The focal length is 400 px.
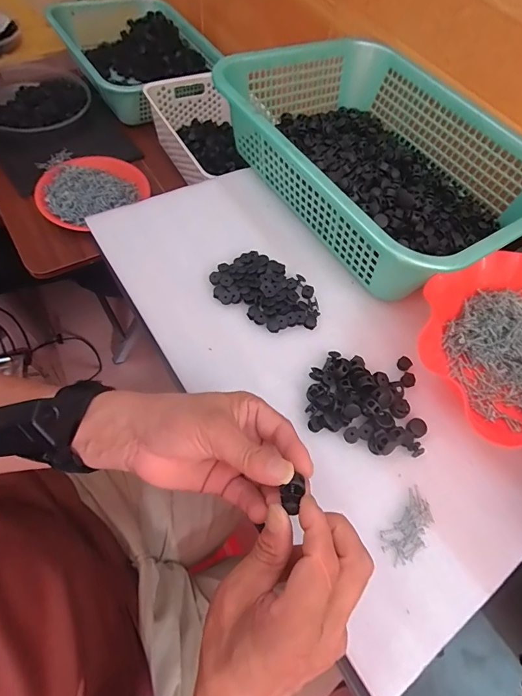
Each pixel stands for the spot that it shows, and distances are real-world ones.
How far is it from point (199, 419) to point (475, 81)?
1.941ft

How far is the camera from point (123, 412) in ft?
0.974

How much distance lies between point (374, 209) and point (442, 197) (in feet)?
0.452

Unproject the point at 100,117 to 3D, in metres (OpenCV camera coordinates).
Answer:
(-0.343, -0.496, 0.855)

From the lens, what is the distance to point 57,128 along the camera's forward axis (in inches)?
31.59

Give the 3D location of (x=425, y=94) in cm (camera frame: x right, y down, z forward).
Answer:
(23.2, -35.6, 53.5)

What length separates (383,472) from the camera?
1.144 feet

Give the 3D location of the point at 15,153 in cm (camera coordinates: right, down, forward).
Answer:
(-47.4, -37.9, 78.3)

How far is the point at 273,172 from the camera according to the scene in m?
0.476

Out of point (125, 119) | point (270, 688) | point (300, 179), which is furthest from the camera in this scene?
point (125, 119)

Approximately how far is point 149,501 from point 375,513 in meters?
0.272

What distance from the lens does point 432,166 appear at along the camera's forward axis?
556mm

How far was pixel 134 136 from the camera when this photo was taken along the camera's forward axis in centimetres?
85.2

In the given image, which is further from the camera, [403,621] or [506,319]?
[506,319]

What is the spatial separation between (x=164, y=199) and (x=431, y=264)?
327 mm

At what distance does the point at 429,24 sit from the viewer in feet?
1.755

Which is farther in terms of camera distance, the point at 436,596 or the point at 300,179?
the point at 300,179

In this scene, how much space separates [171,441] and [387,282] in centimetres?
26.9

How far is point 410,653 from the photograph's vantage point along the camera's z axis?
28.3cm

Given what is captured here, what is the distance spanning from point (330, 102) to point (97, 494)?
0.635 m

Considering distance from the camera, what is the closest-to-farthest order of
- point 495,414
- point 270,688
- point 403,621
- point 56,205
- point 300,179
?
point 270,688 → point 403,621 → point 495,414 → point 300,179 → point 56,205

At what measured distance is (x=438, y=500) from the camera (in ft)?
1.101

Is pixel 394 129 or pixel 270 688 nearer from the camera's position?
pixel 270 688
